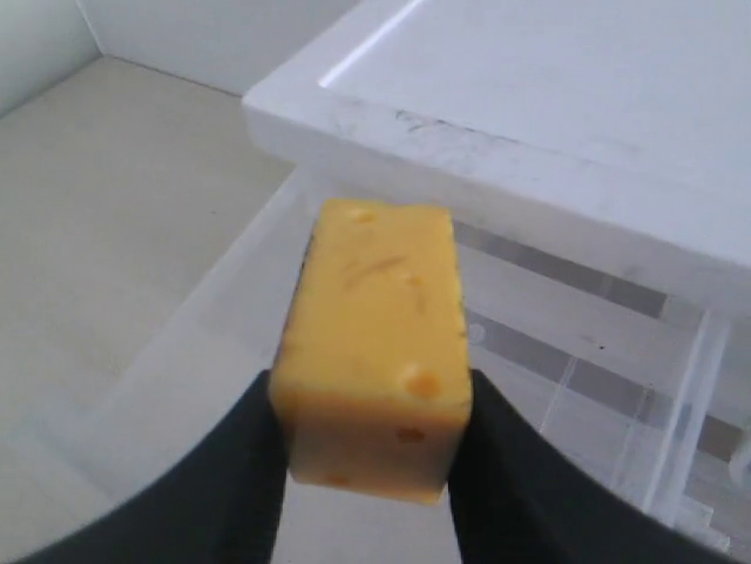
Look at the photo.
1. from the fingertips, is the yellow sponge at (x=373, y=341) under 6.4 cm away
yes
